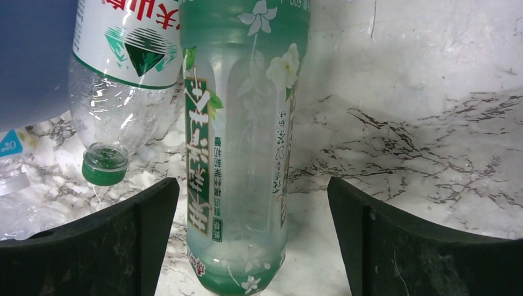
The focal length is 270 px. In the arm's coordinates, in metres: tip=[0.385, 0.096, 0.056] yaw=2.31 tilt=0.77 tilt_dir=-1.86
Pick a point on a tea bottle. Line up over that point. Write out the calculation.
Tea bottle: at (243, 155)
Where the gripper would land: (251, 182)
Error right in the image ≈ 0.003 m
Error up in the image ≈ 0.019 m
Image right, in the arm's axes = (cos(yaw), sin(yaw)) = (cos(2.31), sin(2.31)) = (-0.674, 0.739)
Image up, in the arm's axes = (-sin(yaw), cos(yaw)) = (-0.739, -0.674)
Move = error right × image right + error up × image up = 0.003 × (-0.674, 0.739) + 0.019 × (-0.739, -0.674) = (-0.016, -0.011) m
New position = tip + move = (0.385, 0.096) + (-0.016, -0.011) = (0.369, 0.085) m
Distance to move = √((-0.016)² + (-0.011)²) = 0.019 m
Lined up already (within 0.02 m)? 0.019 < 0.02, so yes
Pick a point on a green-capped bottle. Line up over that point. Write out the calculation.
Green-capped bottle: at (118, 81)
Where the gripper would land: (251, 182)
Error right in the image ≈ -0.077 m
Error up in the image ≈ 0.055 m
Image right, in the arm's axes = (cos(yaw), sin(yaw)) = (cos(2.31), sin(2.31)) = (-0.674, 0.739)
Image up, in the arm's axes = (-sin(yaw), cos(yaw)) = (-0.739, -0.674)
Move = error right × image right + error up × image up = -0.077 × (-0.674, 0.739) + 0.055 × (-0.739, -0.674) = (0.011, -0.094) m
New position = tip + move = (0.385, 0.096) + (0.011, -0.094) = (0.396, 0.002) m
Distance to move = √(0.011² + (-0.094)²) = 0.095 m
Lined up already (within 0.02 m)? 0.095 ≥ 0.02, so no
